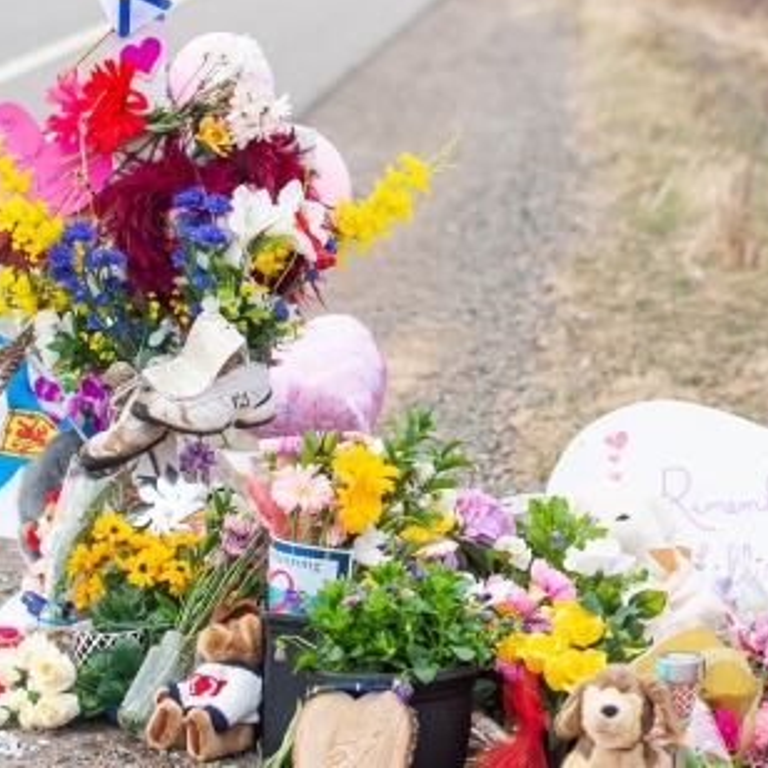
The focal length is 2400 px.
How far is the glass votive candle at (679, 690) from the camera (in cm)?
364.9
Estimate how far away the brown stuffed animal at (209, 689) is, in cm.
399.0
